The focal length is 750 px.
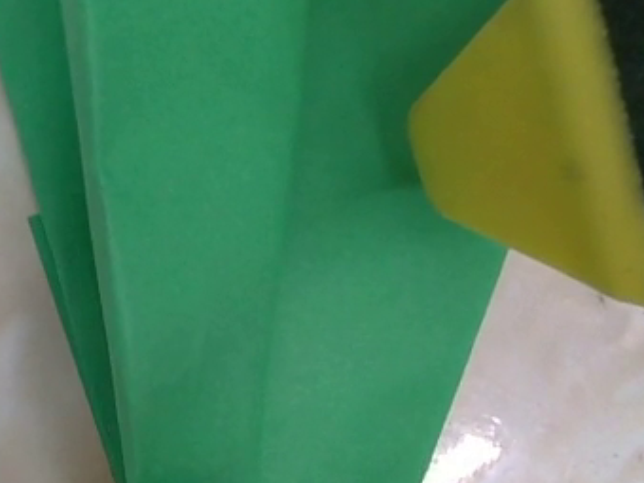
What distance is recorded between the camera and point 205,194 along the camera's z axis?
0.100m

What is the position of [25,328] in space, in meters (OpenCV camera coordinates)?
(-0.039, 0.011, 0.093)

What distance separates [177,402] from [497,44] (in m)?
0.056

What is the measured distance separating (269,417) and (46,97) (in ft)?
0.176

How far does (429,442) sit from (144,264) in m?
0.051

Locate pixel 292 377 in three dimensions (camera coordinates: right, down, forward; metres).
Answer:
(-0.004, 0.020, 0.107)

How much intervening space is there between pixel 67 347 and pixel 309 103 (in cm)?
5.0

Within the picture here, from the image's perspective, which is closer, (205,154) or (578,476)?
(205,154)

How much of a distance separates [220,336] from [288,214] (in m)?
0.022

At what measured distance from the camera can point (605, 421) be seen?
12.7 cm

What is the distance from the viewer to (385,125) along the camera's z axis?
0.385 feet

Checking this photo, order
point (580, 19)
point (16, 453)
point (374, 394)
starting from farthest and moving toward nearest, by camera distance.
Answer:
point (374, 394) → point (16, 453) → point (580, 19)

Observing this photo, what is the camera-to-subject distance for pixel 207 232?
0.328 feet

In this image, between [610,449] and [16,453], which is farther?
[610,449]

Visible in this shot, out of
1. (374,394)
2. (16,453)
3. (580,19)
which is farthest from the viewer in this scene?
(374,394)

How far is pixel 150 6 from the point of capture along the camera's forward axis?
9.7cm

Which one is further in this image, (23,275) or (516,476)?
(516,476)

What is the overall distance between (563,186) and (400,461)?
55 millimetres

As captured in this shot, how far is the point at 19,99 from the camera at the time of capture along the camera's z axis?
0.315 ft

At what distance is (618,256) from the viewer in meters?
0.071

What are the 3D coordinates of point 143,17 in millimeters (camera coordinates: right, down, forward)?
(-23, -29, 97)

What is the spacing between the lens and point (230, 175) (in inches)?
4.03

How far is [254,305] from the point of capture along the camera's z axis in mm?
103
